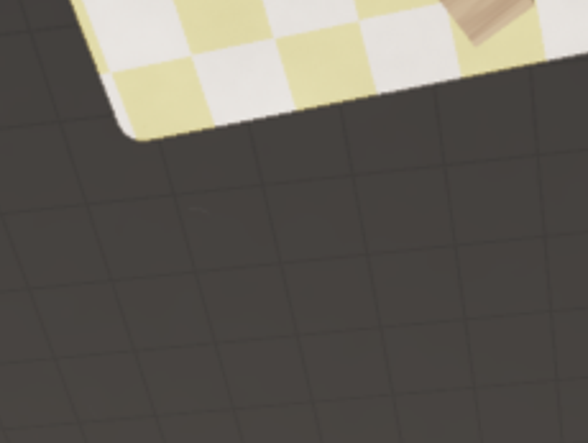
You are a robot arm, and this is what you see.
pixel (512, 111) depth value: 44.4 centimeters
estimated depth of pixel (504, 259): 47.7 centimeters
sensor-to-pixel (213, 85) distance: 45.3 centimeters
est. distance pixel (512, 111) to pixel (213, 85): 12.1 centimeters
